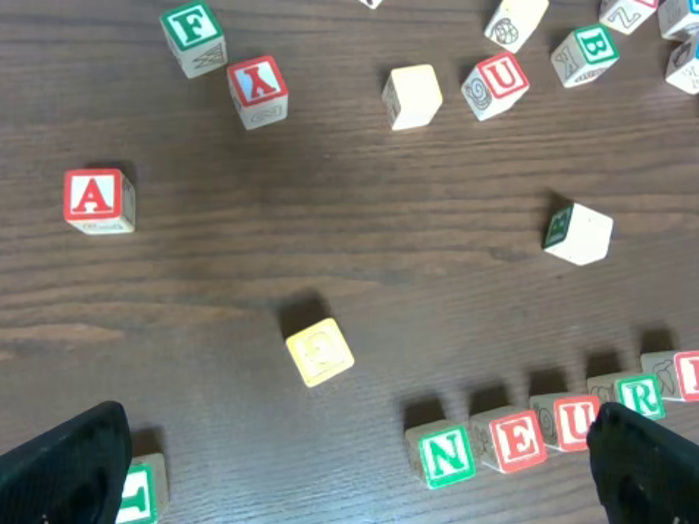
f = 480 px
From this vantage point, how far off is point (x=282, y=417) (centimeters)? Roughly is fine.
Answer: ~29 cm
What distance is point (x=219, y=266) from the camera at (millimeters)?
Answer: ~301 mm
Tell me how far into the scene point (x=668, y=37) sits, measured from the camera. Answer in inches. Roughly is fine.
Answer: ~15 in
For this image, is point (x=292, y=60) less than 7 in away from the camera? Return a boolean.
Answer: false
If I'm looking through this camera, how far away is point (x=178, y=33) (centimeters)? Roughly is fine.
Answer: ~30 cm
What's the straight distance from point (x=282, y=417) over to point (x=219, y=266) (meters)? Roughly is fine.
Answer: ~0.10 m
